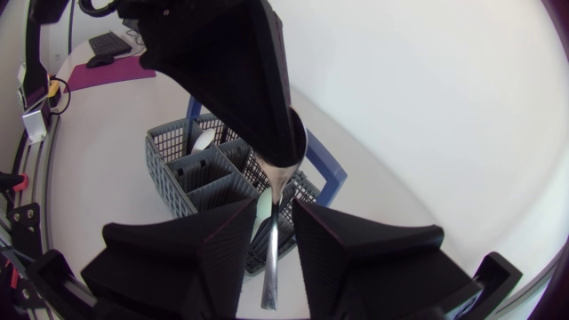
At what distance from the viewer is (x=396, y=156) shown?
62.2 cm

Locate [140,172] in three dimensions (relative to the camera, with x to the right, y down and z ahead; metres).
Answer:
(-0.243, 0.042, 0.303)

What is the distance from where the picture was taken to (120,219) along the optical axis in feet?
0.747

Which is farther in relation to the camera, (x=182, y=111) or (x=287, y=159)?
(x=182, y=111)

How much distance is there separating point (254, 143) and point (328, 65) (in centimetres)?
76.4

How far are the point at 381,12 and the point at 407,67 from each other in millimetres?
220

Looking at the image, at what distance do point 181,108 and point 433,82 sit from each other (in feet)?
2.483

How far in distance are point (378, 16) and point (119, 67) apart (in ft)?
3.130

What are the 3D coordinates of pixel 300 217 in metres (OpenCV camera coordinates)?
(0.011, 0.032, 0.092)

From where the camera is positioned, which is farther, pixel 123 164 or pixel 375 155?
pixel 375 155

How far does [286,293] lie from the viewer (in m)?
0.243

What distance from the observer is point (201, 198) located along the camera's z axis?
0.216 meters

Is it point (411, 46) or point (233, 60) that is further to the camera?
point (411, 46)

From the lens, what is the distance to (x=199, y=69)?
73mm

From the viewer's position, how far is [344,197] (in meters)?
0.449

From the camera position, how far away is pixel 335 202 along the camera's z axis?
1.404ft

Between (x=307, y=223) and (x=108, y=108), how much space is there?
0.552 m

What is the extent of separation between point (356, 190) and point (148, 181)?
0.470 metres

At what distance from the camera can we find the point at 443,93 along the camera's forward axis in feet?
1.498

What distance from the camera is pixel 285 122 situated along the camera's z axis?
0.277ft

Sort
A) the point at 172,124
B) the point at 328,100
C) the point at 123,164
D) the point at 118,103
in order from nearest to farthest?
1. the point at 172,124
2. the point at 123,164
3. the point at 118,103
4. the point at 328,100

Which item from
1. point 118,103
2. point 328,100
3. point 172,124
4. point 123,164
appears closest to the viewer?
point 172,124

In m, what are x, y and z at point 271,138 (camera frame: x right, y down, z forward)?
(-0.002, -0.005, 0.091)
